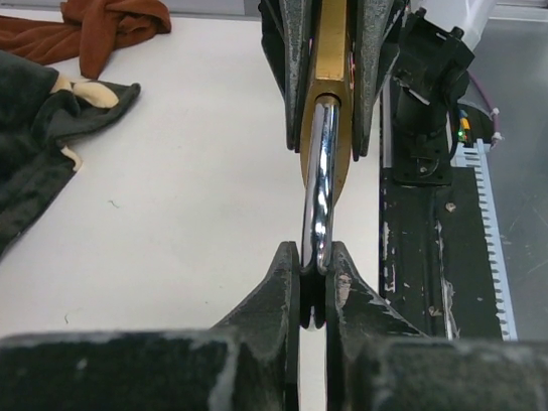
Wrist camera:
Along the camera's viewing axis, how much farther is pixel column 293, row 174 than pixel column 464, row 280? Around 0.094 m deeper.
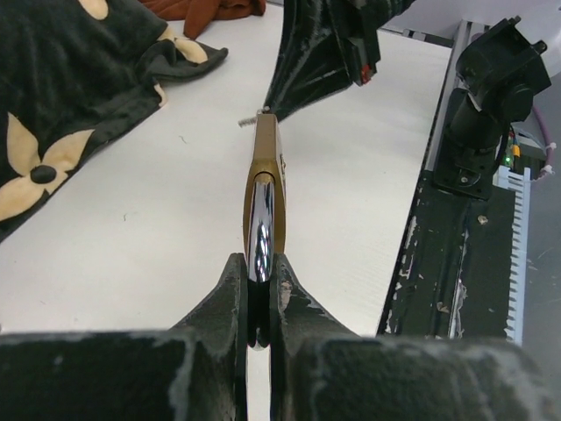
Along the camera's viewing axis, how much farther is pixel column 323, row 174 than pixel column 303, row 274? Around 0.077 m deeper.
